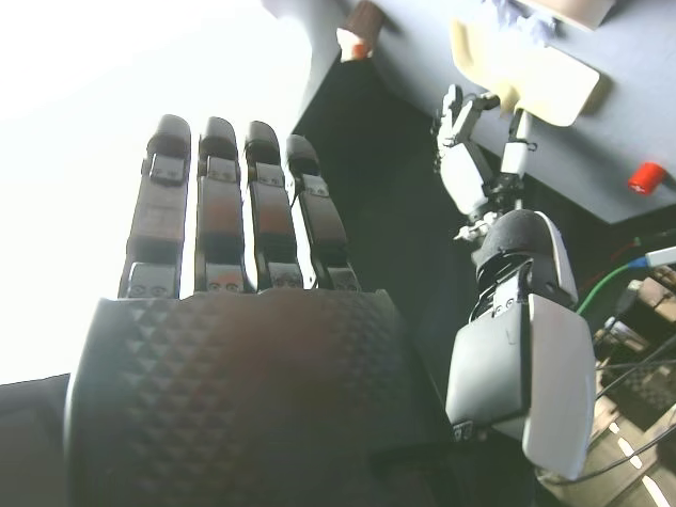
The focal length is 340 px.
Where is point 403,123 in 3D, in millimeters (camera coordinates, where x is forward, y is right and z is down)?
(772, 145, -290)

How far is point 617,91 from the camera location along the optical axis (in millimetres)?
341

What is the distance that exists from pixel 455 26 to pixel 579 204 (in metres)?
0.486

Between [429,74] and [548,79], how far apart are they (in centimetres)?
25.0

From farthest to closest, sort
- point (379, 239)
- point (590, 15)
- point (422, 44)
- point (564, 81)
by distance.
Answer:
point (379, 239) > point (422, 44) > point (564, 81) > point (590, 15)

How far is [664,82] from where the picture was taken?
11.45 inches

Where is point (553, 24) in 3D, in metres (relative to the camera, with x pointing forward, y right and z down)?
(0.320, 0.206, -0.220)

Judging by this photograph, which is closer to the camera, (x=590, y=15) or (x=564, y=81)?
(x=590, y=15)

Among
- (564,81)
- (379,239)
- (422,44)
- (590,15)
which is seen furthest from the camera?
(379,239)

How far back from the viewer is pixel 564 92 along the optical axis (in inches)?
15.56

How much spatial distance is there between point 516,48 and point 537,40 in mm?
68

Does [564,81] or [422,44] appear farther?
[422,44]

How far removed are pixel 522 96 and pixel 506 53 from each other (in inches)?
2.78

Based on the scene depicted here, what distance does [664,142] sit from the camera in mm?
354

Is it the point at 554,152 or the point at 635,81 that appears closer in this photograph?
the point at 635,81

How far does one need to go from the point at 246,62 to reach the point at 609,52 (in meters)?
0.448

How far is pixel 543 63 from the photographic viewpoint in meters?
0.385

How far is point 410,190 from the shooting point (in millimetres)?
759

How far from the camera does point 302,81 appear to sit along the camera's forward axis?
0.602 meters

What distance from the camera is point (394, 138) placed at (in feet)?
2.518

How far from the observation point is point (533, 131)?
0.559m

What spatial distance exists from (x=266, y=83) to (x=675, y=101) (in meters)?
0.511

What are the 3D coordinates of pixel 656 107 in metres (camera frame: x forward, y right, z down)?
(0.322, 0.315, -0.146)
